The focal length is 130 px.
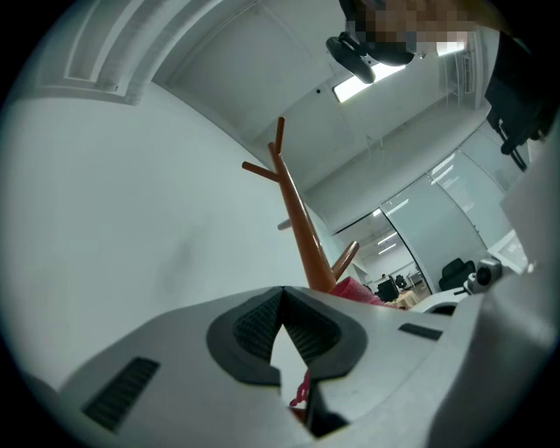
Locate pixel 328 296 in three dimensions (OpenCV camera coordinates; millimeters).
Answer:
(35, 53, 85)

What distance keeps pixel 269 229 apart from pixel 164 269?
51.7 centimetres

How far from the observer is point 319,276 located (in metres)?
0.14

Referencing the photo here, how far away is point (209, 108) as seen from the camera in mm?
1156

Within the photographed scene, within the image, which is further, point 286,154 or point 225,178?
point 286,154

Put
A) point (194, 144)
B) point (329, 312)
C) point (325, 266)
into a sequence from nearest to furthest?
point (329, 312) < point (325, 266) < point (194, 144)

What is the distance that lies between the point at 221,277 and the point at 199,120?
3.534ft

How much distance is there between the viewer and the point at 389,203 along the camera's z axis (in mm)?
1887

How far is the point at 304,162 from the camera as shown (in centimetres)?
214.2

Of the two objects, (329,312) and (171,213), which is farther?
(171,213)

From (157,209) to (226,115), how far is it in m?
1.67

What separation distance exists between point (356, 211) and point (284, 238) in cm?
198.8

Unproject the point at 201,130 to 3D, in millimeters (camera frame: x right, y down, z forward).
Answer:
(-505, -594, 679)

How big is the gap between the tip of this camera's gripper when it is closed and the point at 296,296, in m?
0.02

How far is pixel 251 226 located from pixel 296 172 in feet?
6.52

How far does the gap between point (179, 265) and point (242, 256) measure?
21.1 centimetres

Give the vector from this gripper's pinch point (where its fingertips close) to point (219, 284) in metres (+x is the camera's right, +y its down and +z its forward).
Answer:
(-0.172, 0.116, 0.210)

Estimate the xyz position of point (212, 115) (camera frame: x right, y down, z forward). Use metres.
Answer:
(-0.809, -1.289, 1.219)

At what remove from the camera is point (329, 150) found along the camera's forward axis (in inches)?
79.84

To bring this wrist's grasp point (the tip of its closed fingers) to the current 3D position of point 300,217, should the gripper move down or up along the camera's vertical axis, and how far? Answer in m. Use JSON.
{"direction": "up", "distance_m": 0.060}

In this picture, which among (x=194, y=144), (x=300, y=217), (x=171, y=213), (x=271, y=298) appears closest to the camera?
(x=271, y=298)

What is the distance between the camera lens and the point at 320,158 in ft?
7.00

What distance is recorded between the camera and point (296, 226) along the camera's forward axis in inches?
6.73

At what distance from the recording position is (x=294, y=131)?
1.68 m

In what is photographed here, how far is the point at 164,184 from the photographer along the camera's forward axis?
0.33 meters

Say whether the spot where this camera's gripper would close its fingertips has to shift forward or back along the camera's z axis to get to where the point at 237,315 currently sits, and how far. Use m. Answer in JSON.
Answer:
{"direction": "back", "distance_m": 0.052}
